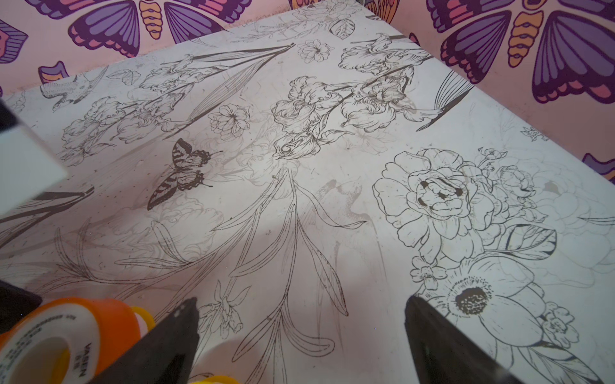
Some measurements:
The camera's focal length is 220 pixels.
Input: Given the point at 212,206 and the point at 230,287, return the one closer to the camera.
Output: point at 230,287
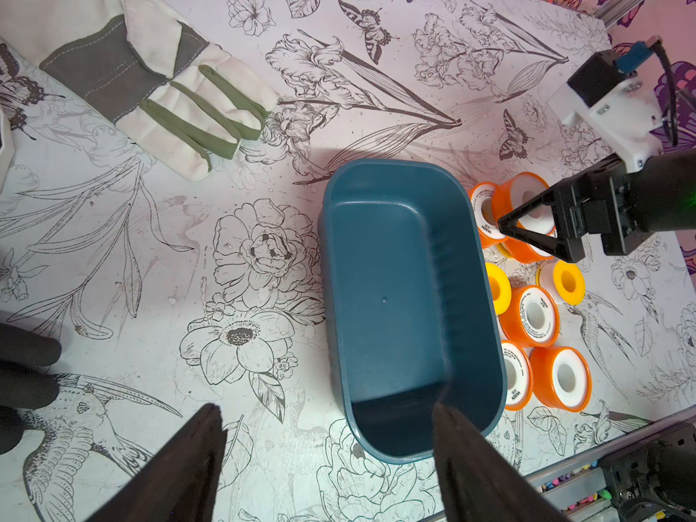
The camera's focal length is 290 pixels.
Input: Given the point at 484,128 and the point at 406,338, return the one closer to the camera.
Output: point at 406,338
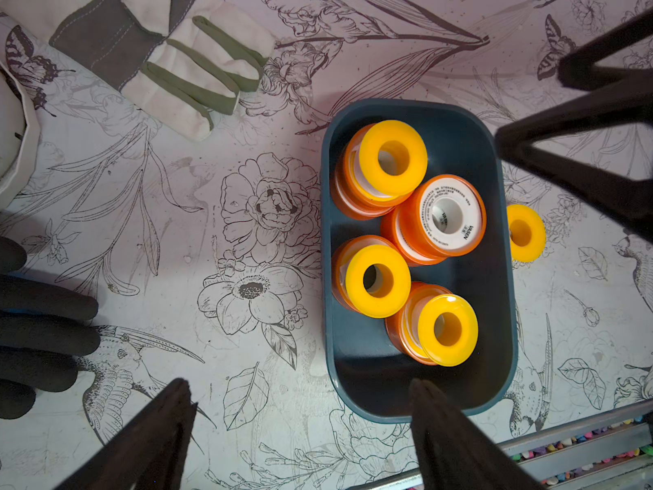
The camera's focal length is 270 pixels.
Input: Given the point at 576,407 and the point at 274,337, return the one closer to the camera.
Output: point at 274,337
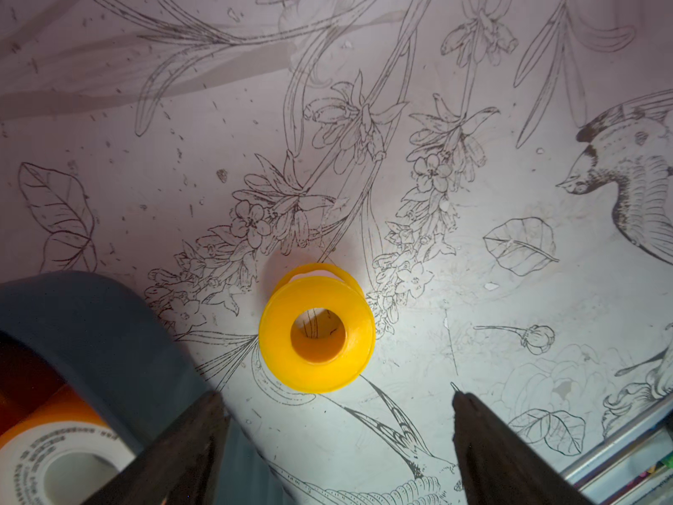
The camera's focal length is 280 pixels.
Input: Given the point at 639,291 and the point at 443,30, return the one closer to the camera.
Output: point at 443,30
